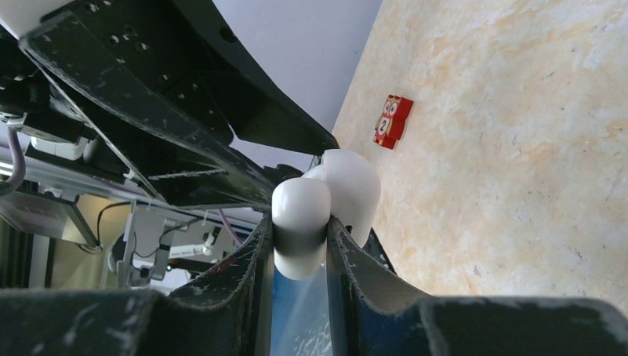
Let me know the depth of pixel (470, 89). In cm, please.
33.8 cm.
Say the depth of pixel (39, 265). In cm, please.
388.6 cm.
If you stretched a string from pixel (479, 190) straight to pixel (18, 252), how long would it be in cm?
469.3 cm.
